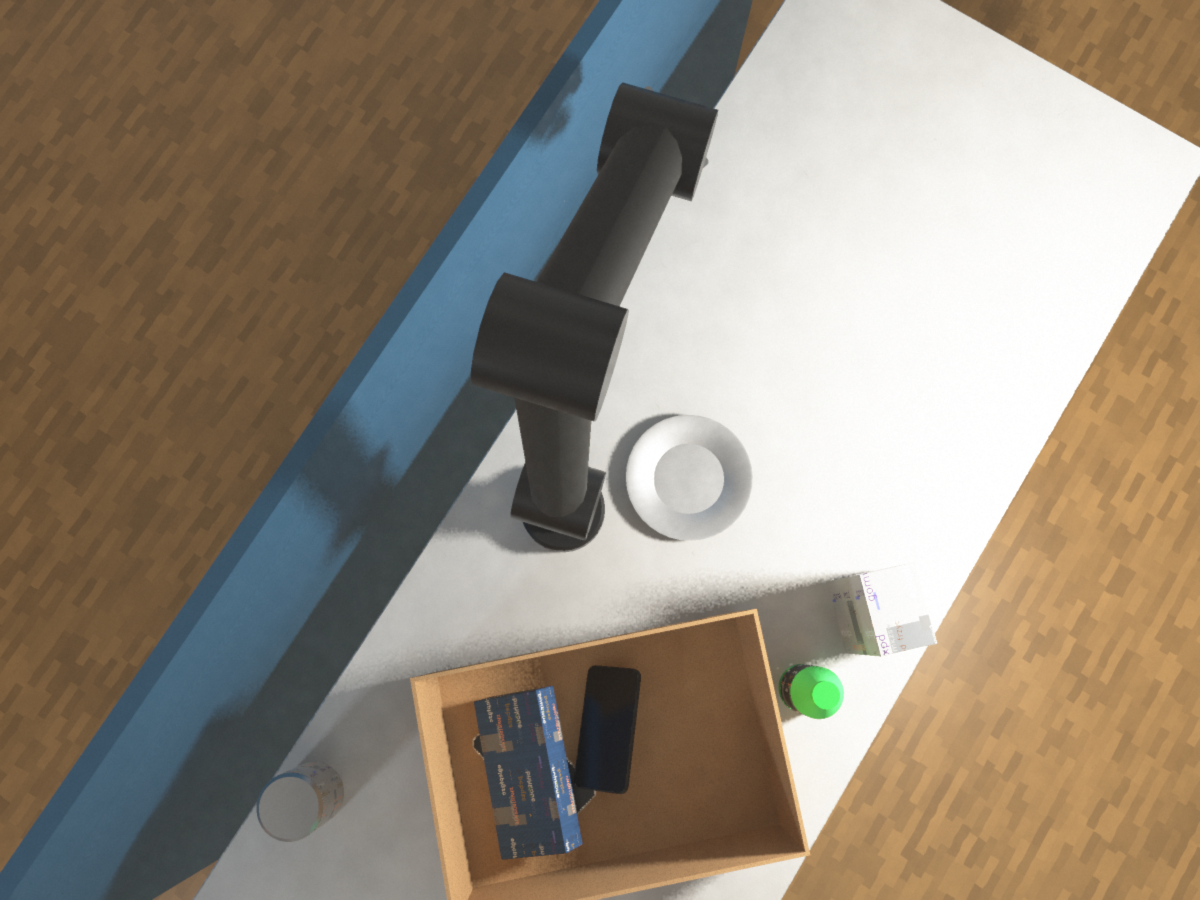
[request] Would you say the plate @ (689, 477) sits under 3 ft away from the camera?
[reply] no
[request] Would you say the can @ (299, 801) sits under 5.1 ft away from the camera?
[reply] yes
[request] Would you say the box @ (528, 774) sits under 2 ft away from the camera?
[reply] no
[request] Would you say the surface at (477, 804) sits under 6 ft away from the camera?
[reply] yes
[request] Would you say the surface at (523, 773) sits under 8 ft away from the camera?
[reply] yes
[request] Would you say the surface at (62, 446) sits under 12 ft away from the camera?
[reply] yes
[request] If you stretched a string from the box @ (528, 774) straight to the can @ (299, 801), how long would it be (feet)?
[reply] Looks like 0.8 ft.
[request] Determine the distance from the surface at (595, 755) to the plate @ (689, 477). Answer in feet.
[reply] It's about 1.2 ft.
